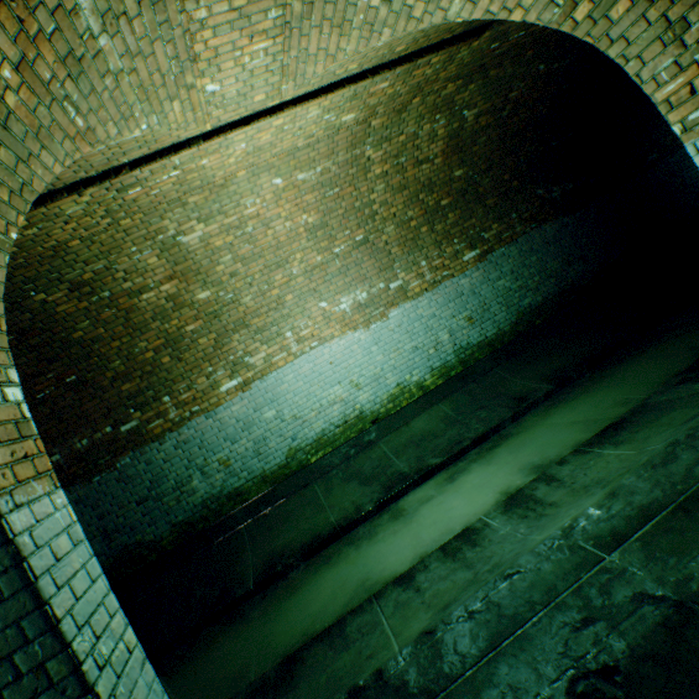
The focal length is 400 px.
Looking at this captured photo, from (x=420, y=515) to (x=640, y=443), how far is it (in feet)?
7.81

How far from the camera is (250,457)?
21.2 feet

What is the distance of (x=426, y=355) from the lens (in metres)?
7.24

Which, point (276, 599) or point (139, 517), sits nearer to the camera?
point (276, 599)

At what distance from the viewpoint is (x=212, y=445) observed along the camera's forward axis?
635 cm

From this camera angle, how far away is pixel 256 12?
3.08m

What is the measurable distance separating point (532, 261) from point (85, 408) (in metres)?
8.27

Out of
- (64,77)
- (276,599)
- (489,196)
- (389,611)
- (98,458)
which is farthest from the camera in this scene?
(489,196)

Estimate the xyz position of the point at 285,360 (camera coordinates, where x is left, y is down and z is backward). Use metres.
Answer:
(1.09, 0.18, -6.68)

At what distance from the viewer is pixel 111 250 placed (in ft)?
16.4

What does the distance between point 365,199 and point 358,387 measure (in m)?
3.20

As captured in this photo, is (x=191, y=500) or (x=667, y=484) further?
(x=191, y=500)

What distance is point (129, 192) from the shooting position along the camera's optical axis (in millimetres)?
4156

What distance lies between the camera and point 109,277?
5.28m

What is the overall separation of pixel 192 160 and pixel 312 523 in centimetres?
490

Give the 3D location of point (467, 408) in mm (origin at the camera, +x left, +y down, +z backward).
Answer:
(-1955, 982, -6663)

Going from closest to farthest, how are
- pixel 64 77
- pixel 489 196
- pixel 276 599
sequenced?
pixel 64 77
pixel 276 599
pixel 489 196

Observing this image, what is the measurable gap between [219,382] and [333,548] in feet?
10.1

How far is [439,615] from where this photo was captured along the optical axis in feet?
8.60

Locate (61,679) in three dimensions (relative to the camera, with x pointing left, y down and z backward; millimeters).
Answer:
(1084, 1239, -1488)

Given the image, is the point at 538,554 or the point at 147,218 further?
the point at 147,218

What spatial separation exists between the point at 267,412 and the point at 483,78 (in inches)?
248

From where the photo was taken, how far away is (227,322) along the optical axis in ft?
20.9
